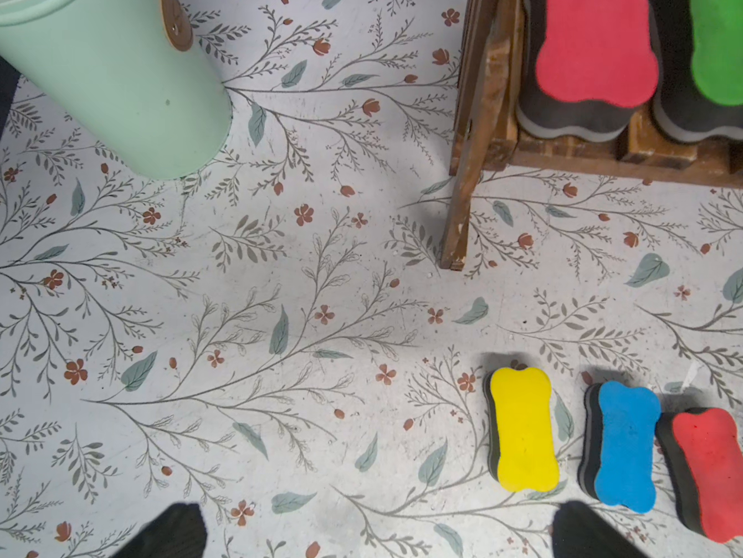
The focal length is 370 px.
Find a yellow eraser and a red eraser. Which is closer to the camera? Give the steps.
Yellow eraser: at (522, 389), depth ≈ 24.2 cm
Red eraser: at (595, 61), depth ≈ 11.6 cm
Compare the depths: 11.6 < 24.2
Closer to the camera: red eraser
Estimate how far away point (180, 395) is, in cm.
27.6
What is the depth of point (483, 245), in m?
0.285
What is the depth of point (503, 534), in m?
0.244
